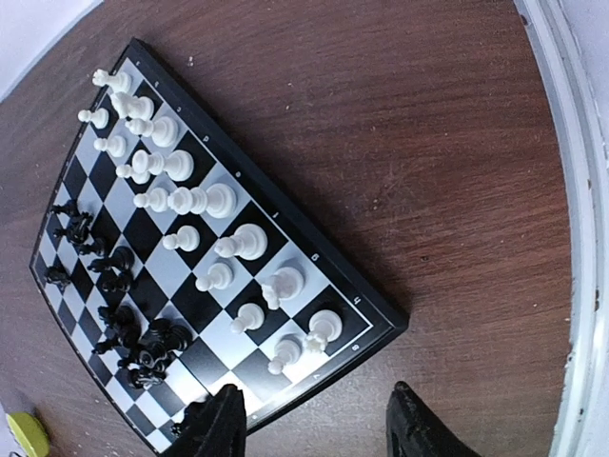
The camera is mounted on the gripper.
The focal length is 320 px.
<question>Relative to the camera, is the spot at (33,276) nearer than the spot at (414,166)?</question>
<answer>no</answer>
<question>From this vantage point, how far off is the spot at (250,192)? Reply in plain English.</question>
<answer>Its depth is about 17.7 cm.</answer>
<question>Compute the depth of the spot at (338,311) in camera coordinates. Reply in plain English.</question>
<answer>The spot at (338,311) sits about 17.0 cm away.</answer>
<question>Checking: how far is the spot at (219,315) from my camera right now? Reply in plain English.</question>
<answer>Maybe 19.3 cm.</answer>
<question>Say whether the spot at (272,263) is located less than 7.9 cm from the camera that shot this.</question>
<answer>no</answer>
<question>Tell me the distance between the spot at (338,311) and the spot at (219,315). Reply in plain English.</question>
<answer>7.6 cm or so.</answer>
